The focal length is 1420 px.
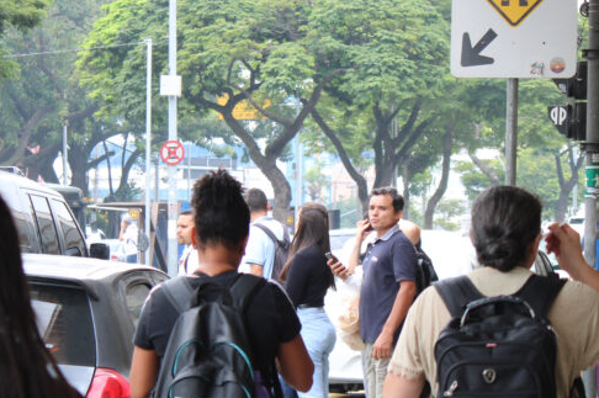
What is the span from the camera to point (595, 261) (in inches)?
395

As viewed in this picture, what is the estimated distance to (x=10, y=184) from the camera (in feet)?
43.4

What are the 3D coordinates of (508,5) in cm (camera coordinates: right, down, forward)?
(108, -100, 743)

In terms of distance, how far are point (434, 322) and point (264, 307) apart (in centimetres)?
61

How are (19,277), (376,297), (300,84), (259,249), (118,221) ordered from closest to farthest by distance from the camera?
(19,277) < (376,297) < (259,249) < (300,84) < (118,221)

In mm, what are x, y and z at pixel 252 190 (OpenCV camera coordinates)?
(-373, -67, 11181)

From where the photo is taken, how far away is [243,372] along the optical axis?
4214 millimetres

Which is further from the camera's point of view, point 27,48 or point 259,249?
point 27,48

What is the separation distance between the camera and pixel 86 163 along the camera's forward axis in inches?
2524

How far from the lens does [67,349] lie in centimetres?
621

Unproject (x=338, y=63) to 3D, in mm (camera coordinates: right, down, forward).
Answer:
(1197, -4189, 44251)

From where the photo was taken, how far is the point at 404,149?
46.7m

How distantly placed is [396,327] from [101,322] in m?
2.84

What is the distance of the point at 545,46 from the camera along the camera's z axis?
7377 mm

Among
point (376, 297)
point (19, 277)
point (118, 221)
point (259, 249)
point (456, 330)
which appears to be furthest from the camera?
point (118, 221)

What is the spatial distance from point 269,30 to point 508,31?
38.0 m

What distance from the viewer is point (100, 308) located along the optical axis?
626cm

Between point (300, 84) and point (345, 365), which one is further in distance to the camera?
point (300, 84)

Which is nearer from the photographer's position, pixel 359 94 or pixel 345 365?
pixel 345 365

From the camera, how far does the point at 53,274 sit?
630 cm

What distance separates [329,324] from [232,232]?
5.70 m

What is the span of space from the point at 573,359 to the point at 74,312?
2874mm

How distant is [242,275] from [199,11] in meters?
41.5
